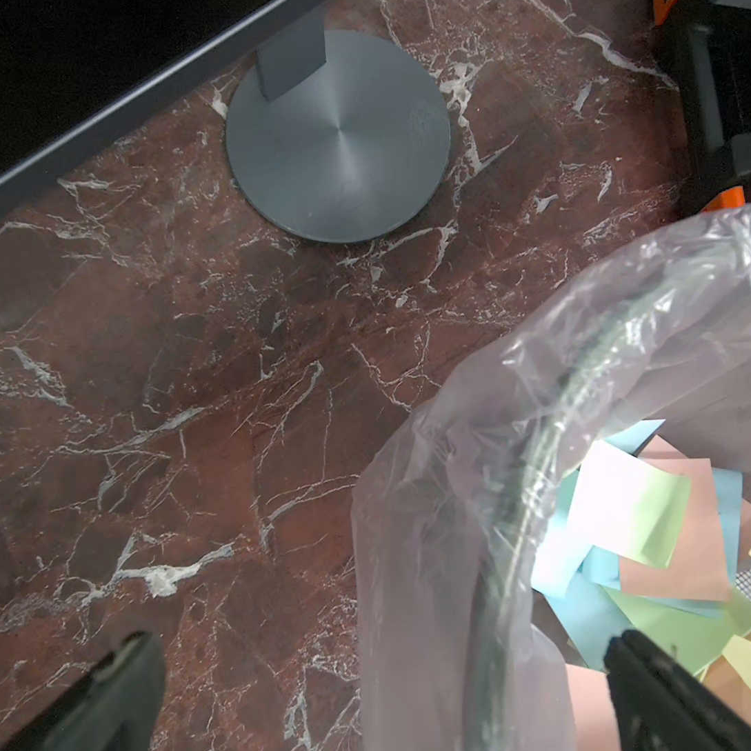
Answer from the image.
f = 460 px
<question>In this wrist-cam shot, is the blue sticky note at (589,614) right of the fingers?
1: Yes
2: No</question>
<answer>1: Yes</answer>
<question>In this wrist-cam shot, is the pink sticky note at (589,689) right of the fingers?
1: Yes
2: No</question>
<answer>1: Yes</answer>
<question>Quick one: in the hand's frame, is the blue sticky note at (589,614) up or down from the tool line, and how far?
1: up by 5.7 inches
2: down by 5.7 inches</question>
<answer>2: down by 5.7 inches</answer>
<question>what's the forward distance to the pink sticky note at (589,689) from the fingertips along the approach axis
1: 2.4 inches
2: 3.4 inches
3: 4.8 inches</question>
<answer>2: 3.4 inches</answer>
